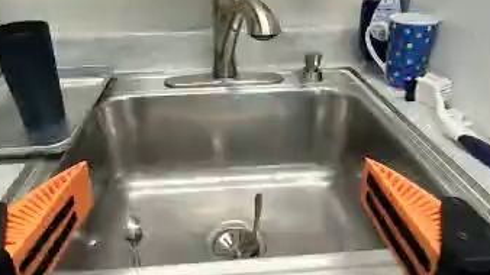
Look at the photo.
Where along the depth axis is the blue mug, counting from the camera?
~66.4 centimeters
